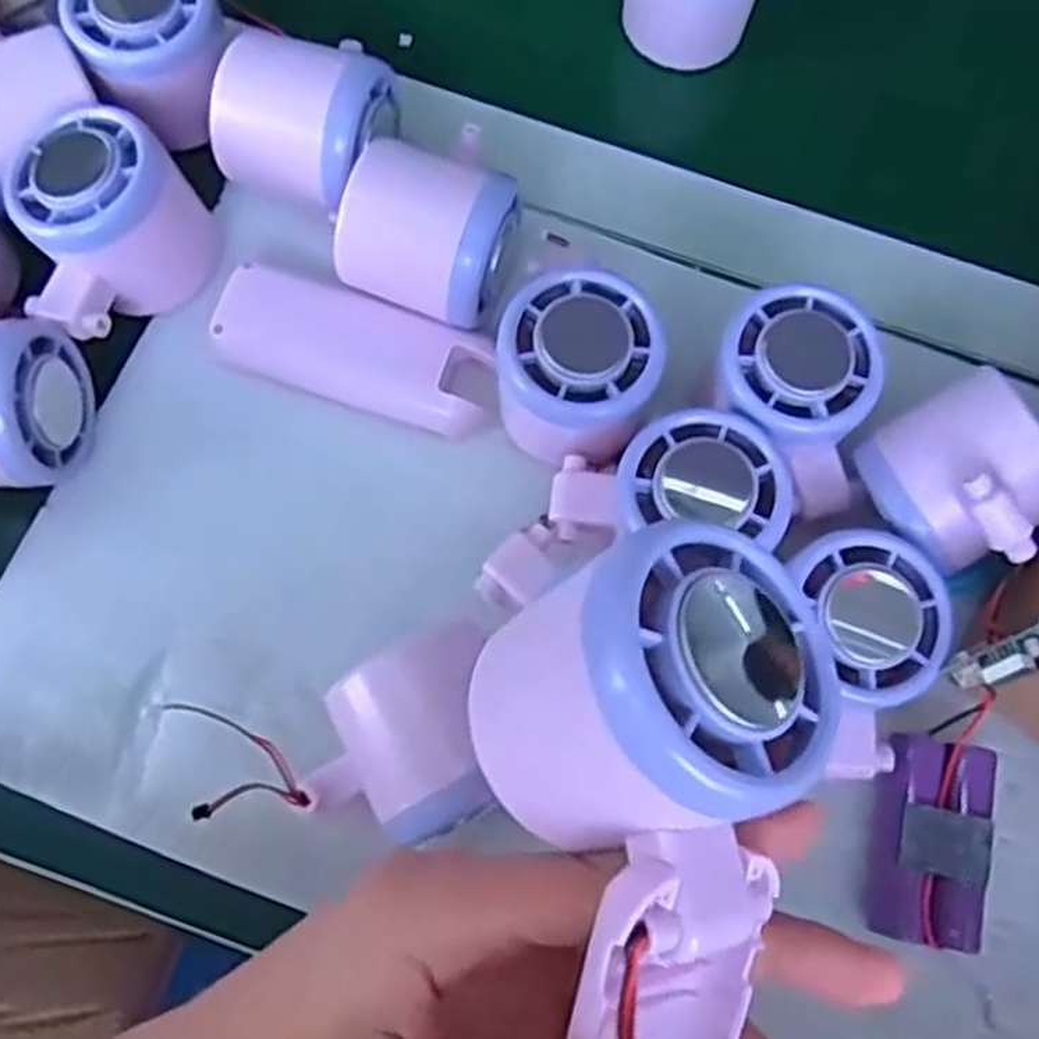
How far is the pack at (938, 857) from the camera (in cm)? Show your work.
Edges: (940, 740), (916, 944)
True size: about 6.9 cm
Size in pixels = sqrt((940 - 916)^2 + (944 - 740)^2) = 205 px
Focal length: about 980 px
Distance = focal length * true size / size in pixels = 980 * 6.9 / 205 = 33.0 cm
